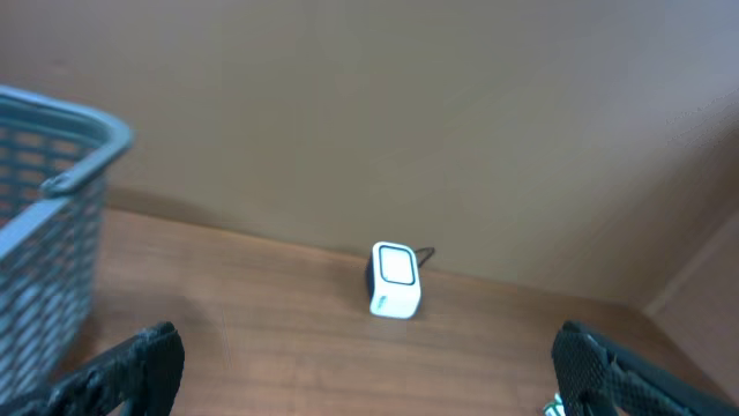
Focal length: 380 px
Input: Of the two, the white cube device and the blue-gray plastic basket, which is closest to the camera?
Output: the blue-gray plastic basket
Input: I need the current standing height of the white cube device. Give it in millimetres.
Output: 87 millimeters
